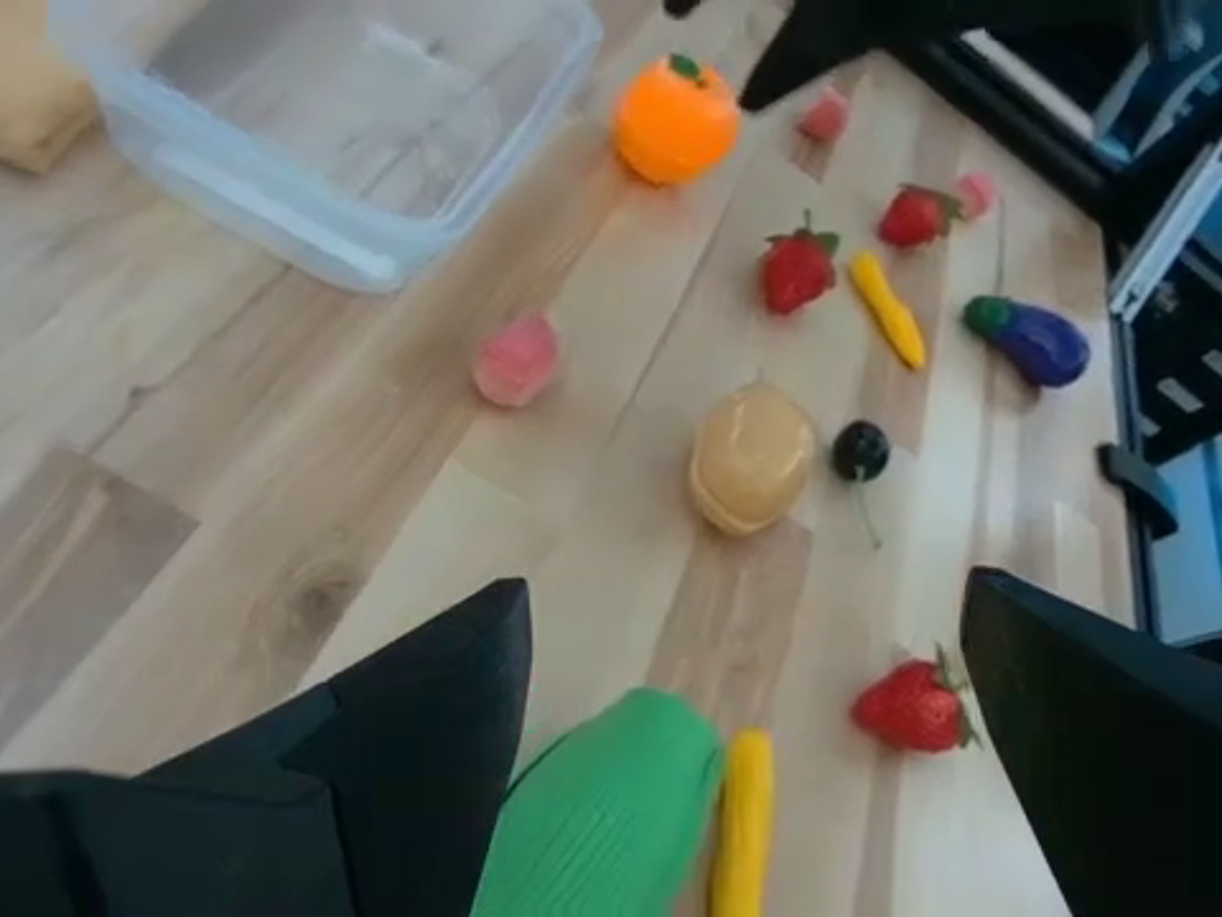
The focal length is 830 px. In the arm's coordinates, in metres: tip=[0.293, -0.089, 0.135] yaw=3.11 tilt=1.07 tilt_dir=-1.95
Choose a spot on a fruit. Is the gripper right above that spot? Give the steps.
Fruit: at (678, 105)
Going straight down, the gripper lands at: (415, 819)
Offset right in the image: about 0.046 m
Offset up in the image: about 0.285 m
Image right, in the arm's axes = (cos(yaw), sin(yaw)) = (cos(3.11), sin(3.11)) = (-1.000, 0.032)
Image up, in the arm's axes = (-sin(yaw), cos(yaw)) = (-0.032, -1.000)
Move = offset right * image right + offset up * image up = 0.046 * (-1.000, 0.032) + 0.285 * (-0.032, -1.000) = (-0.055, -0.284) m
Target = tip + move = (0.293, -0.089) + (-0.055, -0.284) = (0.238, -0.373) m
Length of the move = sqrt((-0.055)^2 + (-0.284)^2) = 0.289 m
Lined up (within 0.02 m)? 0.289 >= 0.02, so no
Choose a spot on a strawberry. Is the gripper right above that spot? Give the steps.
Strawberry: at (798, 263)
Going straight down, the gripper lands at: (415, 819)
Offset right in the image: about 0.118 m
Offset up in the image: about 0.241 m
Image right, in the arm's axes = (cos(yaw), sin(yaw)) = (cos(3.11), sin(3.11)) = (-1.000, 0.032)
Image up, in the arm's axes = (-sin(yaw), cos(yaw)) = (-0.032, -1.000)
Move = offset right * image right + offset up * image up = 0.118 * (-1.000, 0.032) + 0.241 * (-0.032, -1.000) = (-0.126, -0.237) m
Target = tip + move = (0.293, -0.089) + (-0.126, -0.237) = (0.167, -0.326) m
Length of the move = sqrt((-0.126)^2 + (-0.237)^2) = 0.268 m
Lined up (within 0.02 m)? 0.268 >= 0.02, so no
